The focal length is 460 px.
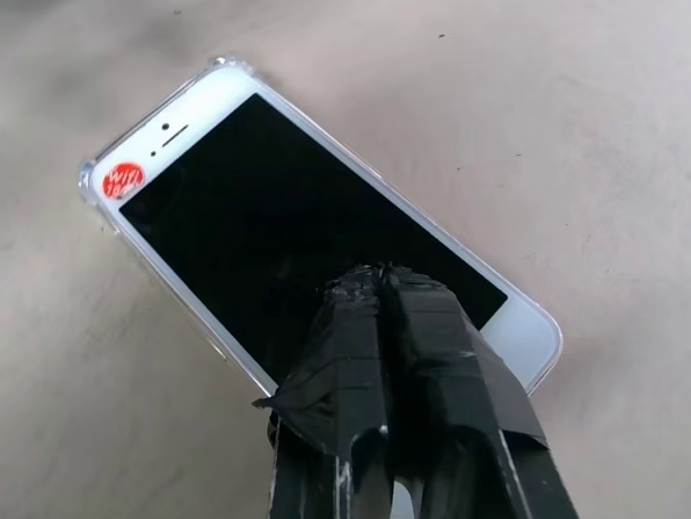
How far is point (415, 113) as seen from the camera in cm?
12.2

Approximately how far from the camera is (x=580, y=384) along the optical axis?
101 millimetres

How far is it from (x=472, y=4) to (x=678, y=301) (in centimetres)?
9.6

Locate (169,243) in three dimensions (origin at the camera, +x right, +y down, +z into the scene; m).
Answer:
(-0.044, -0.004, 0.114)

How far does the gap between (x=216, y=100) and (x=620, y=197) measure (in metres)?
0.11

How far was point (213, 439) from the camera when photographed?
101 mm

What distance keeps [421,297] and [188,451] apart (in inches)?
2.52

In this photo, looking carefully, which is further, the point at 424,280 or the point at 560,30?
the point at 560,30

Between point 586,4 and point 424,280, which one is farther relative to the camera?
point 586,4

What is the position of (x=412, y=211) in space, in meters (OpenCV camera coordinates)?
(0.017, -0.012, 0.115)

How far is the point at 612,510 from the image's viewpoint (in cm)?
9.3

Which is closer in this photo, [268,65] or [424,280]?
[424,280]

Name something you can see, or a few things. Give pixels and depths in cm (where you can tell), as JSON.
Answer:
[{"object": "small red sticker", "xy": [124, 179], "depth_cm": 11.9}, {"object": "white smartphone", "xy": [312, 258], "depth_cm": 11.2}, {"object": "clear plastic phone case", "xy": [87, 187]}]

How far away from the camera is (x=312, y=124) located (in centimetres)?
12.3

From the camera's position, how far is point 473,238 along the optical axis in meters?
0.11

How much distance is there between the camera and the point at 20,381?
107mm

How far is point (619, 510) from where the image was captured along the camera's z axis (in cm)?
9.3

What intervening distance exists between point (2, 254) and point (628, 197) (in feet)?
0.53
